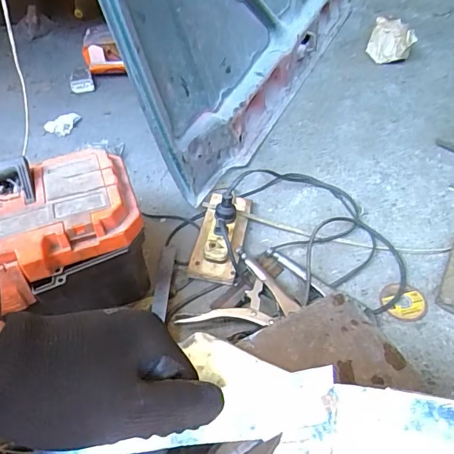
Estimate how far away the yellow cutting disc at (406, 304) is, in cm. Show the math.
Edges: (380, 302), (426, 302)
Real size ≈ 7.4 cm
Apparent size = 426 - 380 = 46 px
Focal length ≈ 440 px
Depth = focal length · real size / apparent size = 440 · 7.4 / 46 = 70.8 cm
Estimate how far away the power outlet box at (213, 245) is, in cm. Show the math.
Edges: (237, 196), (214, 283)
Real size ≈ 16.0 cm
Apparent size = √((237 - 214)² + (283 - 196)²) = 90 px
Depth = focal length · real size / apparent size = 440 · 16.0 / 90 = 78.2 cm
